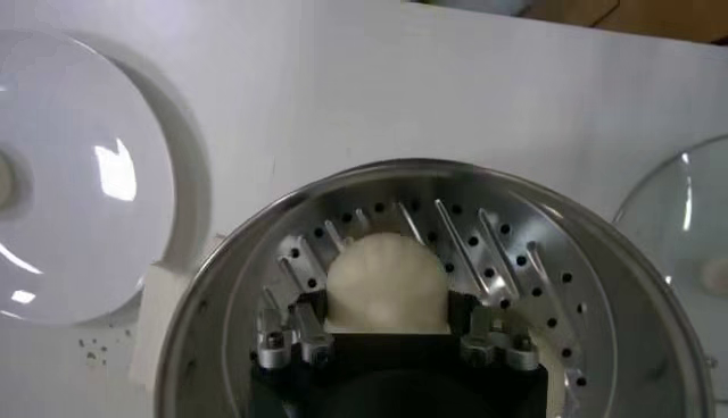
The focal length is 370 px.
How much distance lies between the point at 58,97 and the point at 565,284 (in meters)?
0.529

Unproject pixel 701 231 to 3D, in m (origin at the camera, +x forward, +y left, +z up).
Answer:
(0.383, -0.345, -0.021)

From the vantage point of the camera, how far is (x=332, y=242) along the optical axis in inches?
10.42

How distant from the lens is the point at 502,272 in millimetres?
259

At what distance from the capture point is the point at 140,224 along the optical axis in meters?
0.419

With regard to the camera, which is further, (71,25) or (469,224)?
(71,25)

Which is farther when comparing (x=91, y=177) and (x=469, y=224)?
(x=91, y=177)

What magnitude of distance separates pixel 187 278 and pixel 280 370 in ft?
0.373

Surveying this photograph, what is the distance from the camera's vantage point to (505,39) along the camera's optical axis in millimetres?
371

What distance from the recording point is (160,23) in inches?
15.29

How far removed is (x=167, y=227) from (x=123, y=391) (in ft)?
0.764

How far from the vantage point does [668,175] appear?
37.7 cm

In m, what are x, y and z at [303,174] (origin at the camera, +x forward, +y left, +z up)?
(0.404, 0.070, 0.039)

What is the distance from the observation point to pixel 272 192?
40.9cm

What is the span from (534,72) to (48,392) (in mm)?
689

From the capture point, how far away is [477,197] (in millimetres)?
252

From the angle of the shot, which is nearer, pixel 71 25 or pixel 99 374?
pixel 71 25

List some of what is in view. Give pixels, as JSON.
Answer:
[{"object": "bun", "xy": [385, 284]}]
